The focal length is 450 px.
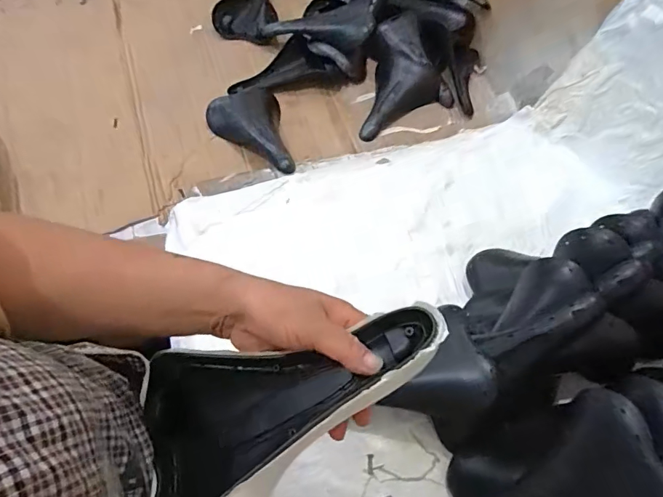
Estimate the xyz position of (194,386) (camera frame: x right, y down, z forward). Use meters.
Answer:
(-0.109, 0.110, 0.360)

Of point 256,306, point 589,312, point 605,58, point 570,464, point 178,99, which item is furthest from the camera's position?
point 178,99

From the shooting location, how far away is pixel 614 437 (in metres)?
0.428

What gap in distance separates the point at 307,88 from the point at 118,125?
1.323 ft

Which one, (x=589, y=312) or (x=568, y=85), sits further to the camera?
(x=568, y=85)

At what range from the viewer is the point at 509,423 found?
56.6 cm

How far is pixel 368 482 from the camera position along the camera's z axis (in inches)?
21.67

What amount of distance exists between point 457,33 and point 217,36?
58.8 cm

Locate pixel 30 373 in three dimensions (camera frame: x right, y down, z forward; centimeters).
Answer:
(-16.4, 6.9, 24.6)

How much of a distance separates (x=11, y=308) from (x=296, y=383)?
7.83 inches

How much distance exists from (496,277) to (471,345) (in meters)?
0.147

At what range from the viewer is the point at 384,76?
1.018m

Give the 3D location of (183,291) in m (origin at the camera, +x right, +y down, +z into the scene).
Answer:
(-0.105, 0.031, 0.321)

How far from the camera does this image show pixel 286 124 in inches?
38.45

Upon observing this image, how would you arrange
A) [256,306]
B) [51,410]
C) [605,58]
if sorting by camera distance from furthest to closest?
1. [605,58]
2. [256,306]
3. [51,410]

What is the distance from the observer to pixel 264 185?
2.549 ft

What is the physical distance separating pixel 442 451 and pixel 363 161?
50.9 cm

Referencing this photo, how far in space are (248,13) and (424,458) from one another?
1.004m

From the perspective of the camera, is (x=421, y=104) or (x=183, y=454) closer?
(x=183, y=454)

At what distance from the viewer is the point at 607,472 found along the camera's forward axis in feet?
1.400

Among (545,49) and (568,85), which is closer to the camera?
(568,85)

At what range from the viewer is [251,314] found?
31.9cm

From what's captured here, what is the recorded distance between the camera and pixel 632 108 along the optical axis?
75.5 centimetres
